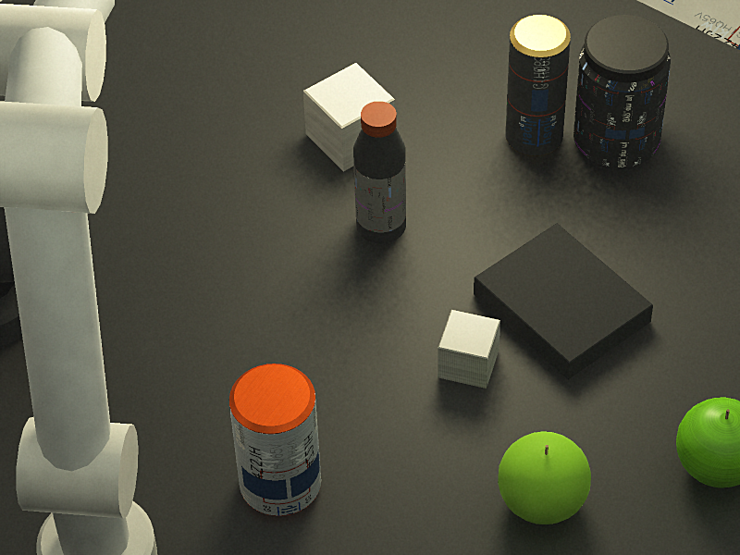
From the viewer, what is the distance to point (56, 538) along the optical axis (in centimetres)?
159.7

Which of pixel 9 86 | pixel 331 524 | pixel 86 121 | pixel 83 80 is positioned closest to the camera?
pixel 86 121

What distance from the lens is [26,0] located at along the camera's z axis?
203.8 cm

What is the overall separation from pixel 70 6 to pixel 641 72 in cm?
51.6

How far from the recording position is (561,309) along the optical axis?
174.4cm

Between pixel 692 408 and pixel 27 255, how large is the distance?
574mm

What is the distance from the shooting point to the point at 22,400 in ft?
5.662

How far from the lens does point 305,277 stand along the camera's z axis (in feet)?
5.921

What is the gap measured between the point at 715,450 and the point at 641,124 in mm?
351

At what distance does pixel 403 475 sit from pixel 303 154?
368mm

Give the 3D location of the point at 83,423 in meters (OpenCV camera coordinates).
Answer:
(-0.203, 0.103, 1.460)

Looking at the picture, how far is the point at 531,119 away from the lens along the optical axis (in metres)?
1.849

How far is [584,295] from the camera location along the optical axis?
175.3cm

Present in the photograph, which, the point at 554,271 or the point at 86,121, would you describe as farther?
the point at 554,271

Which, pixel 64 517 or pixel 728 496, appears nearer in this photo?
pixel 64 517

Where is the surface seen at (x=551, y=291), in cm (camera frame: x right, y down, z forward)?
(15.5, 1.2, 175.7)

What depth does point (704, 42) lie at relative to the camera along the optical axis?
198.1 cm
